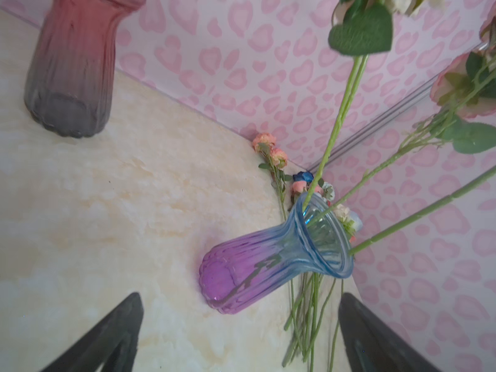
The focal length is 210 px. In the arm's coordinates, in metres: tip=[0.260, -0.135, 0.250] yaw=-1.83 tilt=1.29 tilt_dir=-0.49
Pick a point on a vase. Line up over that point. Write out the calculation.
Vase: at (247, 266)
Spot straight below the gripper: (95, 358)
Gap right in the image ≈ 0.127 m
Gap up in the image ≈ 0.093 m
Image right, in the arm's axes = (cos(yaw), sin(yaw)) = (cos(-1.83), sin(-1.83)) = (-0.256, -0.967)
Image up, in the arm's axes = (-sin(yaw), cos(yaw)) = (0.967, -0.256)
Move = gap right × image right + gap up × image up = 0.127 × (-0.256, -0.967) + 0.093 × (0.967, -0.256) = (0.057, -0.147) m
Target = tip + move = (0.260, -0.135) + (0.057, -0.147) = (0.317, -0.282) m
Length of the move = √(0.057² + (-0.147)²) = 0.158 m
Already lined up (within 0.02 m)? 0.158 ≥ 0.02, so no
